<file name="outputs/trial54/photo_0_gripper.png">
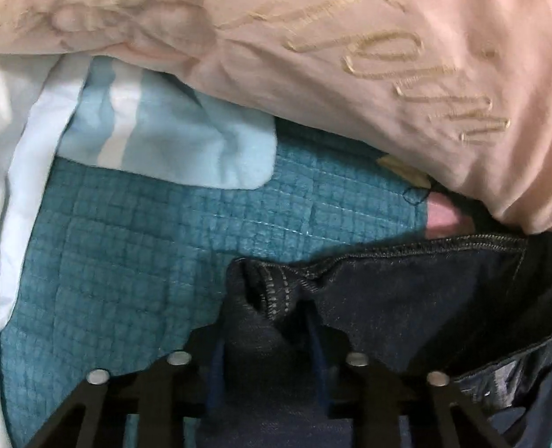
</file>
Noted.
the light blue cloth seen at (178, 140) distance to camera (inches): 5
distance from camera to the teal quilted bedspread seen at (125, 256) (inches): 5
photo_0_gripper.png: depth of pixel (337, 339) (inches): 3
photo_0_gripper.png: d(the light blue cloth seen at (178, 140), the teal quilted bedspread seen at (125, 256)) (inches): 3
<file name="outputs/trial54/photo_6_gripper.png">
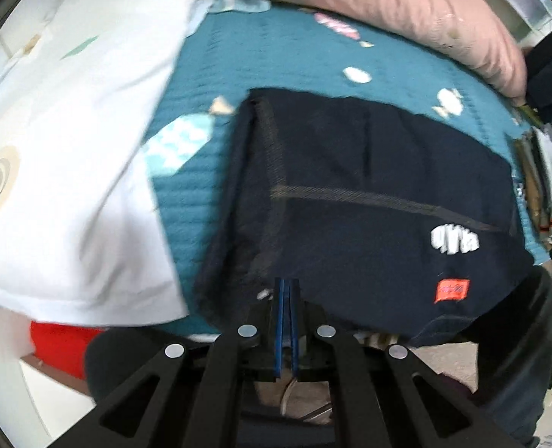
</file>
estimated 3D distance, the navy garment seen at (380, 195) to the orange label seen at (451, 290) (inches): 6
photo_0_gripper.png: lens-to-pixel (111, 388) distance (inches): 2
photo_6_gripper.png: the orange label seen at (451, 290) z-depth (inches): 9
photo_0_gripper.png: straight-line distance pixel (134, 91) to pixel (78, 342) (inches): 6
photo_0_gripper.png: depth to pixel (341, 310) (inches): 5
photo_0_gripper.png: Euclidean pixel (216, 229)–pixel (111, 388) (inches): 4
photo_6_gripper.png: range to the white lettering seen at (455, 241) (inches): 9
